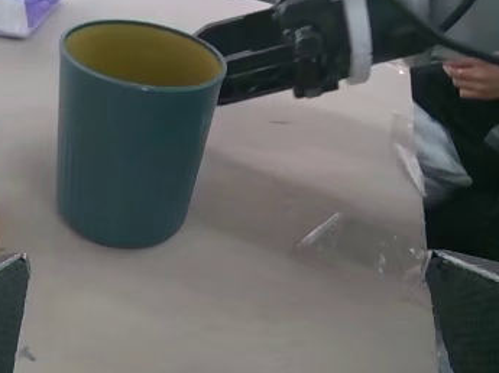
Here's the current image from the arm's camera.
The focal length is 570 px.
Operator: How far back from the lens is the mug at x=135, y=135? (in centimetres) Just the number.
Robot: 25.0
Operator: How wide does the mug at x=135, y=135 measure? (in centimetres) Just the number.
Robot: 6.9
